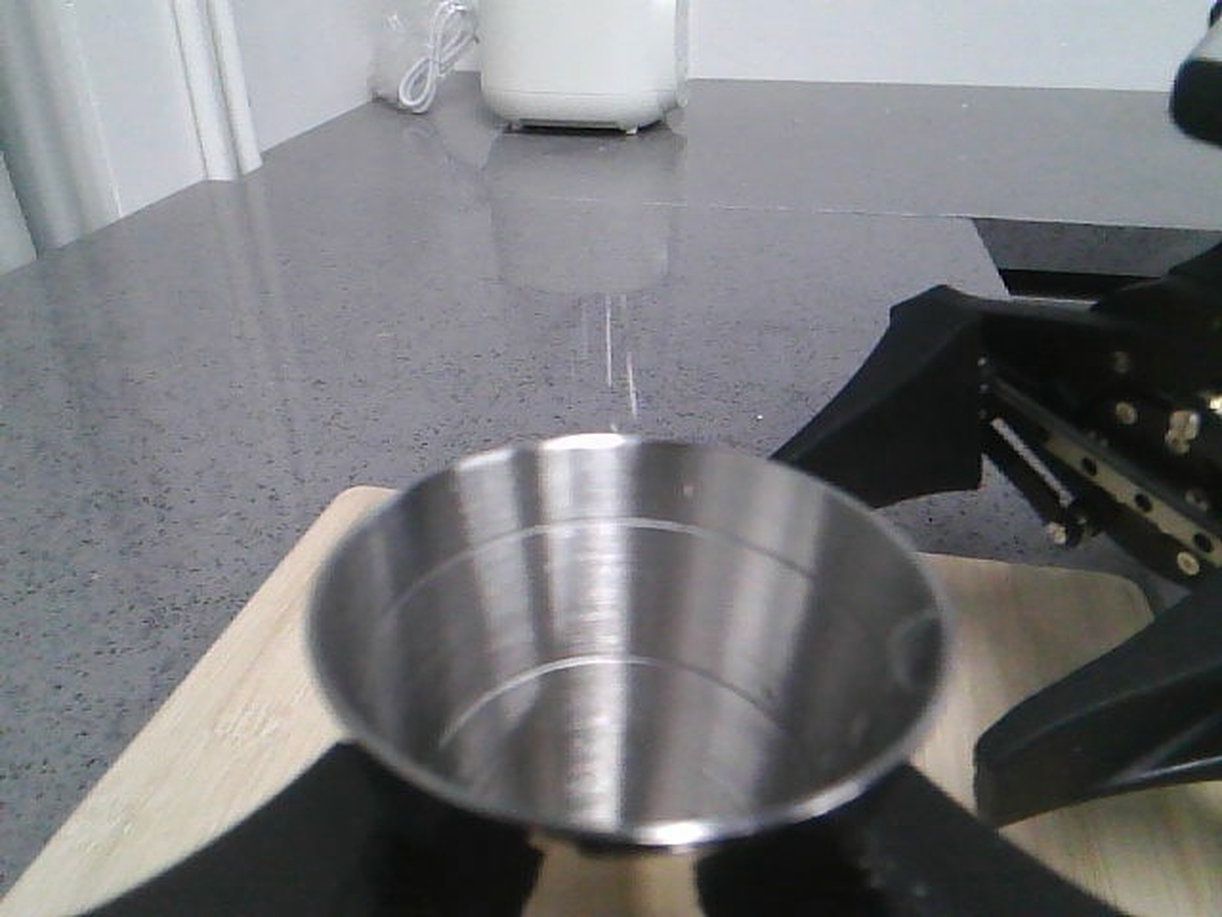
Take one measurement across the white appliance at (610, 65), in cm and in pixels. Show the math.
Physical size ≈ 20.4 cm
Edges: (482, 65), (686, 65)
Apparent size = 686 - 482 = 204 px
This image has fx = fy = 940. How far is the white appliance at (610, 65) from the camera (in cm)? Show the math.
Depth = focal length · physical size / apparent size = 940 · 20.4 / 204 = 94.0 cm
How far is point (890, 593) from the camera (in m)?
0.098
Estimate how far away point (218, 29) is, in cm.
76.5
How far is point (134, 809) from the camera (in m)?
0.230
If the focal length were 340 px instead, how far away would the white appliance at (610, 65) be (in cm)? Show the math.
Depth = focal length · physical size / apparent size = 340 · 20.4 / 204 = 34.0 cm
